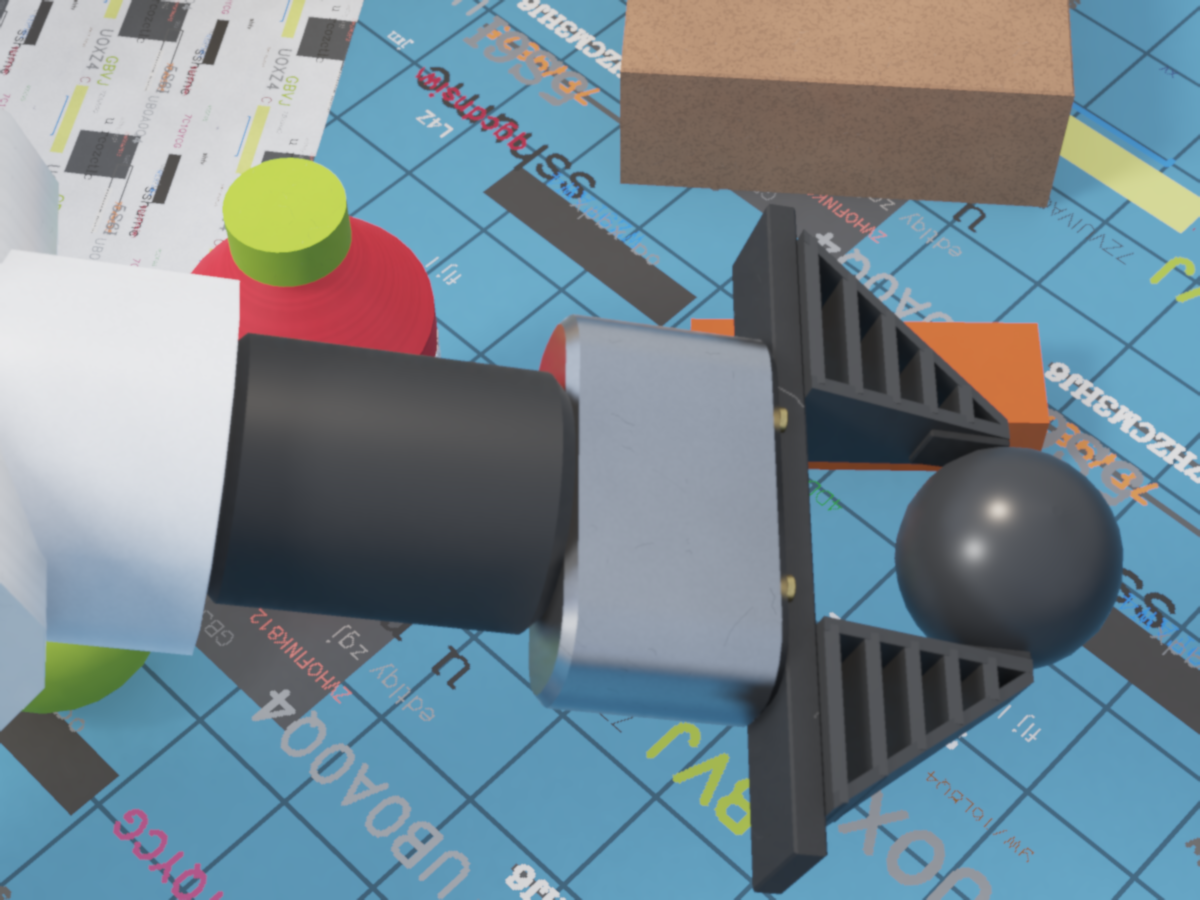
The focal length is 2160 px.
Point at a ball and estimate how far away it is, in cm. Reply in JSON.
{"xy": [1010, 554], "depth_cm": 39.1}
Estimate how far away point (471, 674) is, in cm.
60.4
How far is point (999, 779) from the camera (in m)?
0.585
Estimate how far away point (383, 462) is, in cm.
36.1
